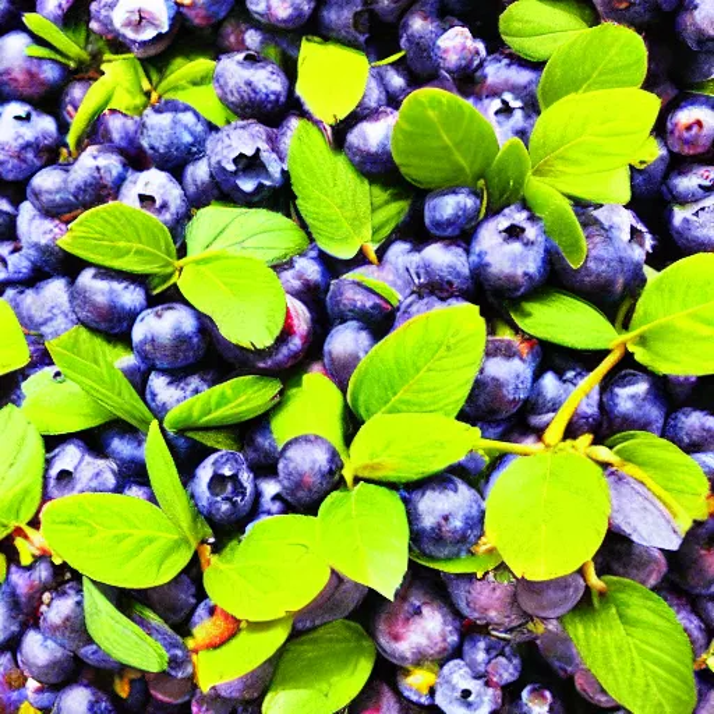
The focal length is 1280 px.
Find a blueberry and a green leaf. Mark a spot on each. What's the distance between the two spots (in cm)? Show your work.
Blueberry: pixel (509, 253), depth ≈ 17.5 cm
Green leaf: pixel (116, 538), depth ≈ 17.5 cm
Offset across the image ≈ 6.7 cm
Depth offset = 17.5 − 17.5 = 0.0 cm
Straight-line distance = √(offset across the image² + depth offset²) = √(6.7² + 0.0²) = 6.7 cm
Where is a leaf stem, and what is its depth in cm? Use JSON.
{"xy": [580, 395], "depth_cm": 17.5}
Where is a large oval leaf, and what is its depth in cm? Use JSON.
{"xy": [421, 366], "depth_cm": 17.3}
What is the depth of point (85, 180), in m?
0.195
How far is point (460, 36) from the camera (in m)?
0.191
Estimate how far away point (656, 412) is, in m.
0.179
